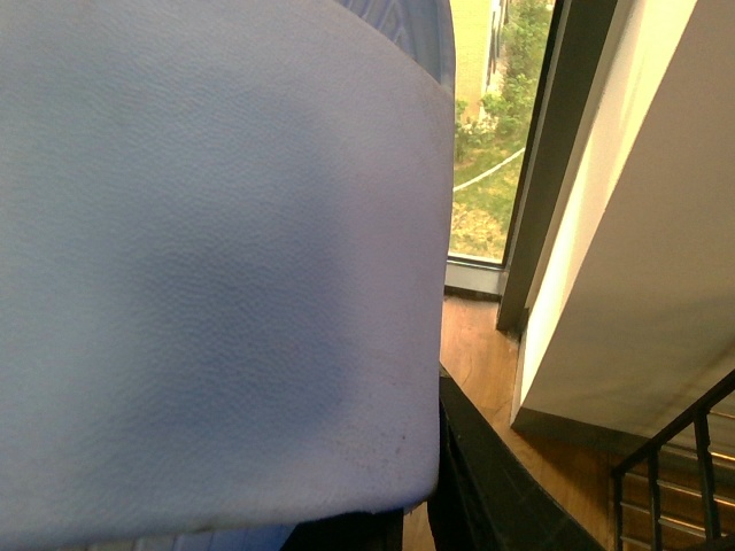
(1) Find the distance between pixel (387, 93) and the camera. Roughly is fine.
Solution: 3 inches
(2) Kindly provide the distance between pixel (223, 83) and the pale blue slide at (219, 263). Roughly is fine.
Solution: 1 inch
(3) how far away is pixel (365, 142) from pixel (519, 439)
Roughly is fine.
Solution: 31 inches
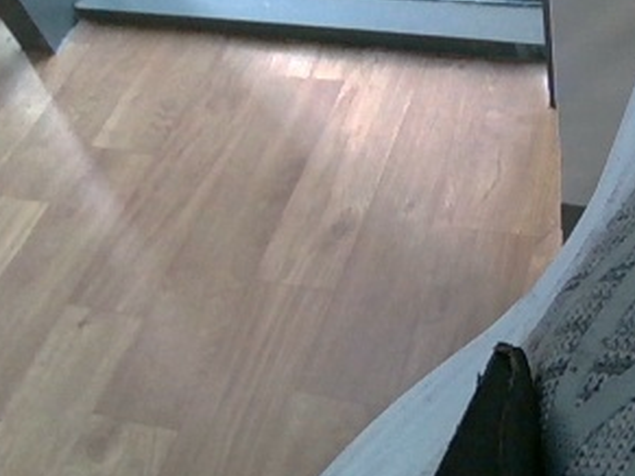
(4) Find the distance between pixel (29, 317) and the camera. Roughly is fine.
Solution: 48 inches
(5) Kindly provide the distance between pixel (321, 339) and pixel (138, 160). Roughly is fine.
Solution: 18 inches
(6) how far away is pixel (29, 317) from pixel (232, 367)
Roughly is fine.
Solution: 12 inches
